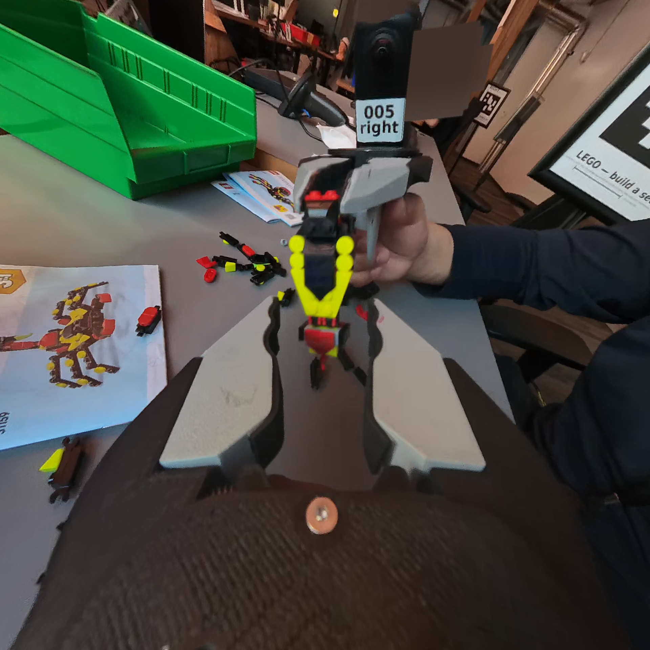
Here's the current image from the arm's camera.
Input: What's the range from the camera to the spot at (644, 38) (m)?
Output: 3.15
Input: What's the range from the camera to the spot at (241, 52) (m)?
Output: 2.90
Input: What's the range from the camera to the spot at (519, 48) (m)?
Output: 4.66
Input: What's the range from the camera to the spot at (109, 415) (m)?
Output: 0.14
Input: What's the range from the camera to the spot at (539, 54) (m)?
Output: 4.55
Input: What's the range from the camera to the spot at (264, 291) (m)?
Output: 0.26
Input: Taking depth into account, what's the distance between the spot at (644, 38) and the spot at (539, 54) (m)?
Output: 1.86
Input: The spot at (619, 409) is how far from the camera (m)?
Output: 0.29
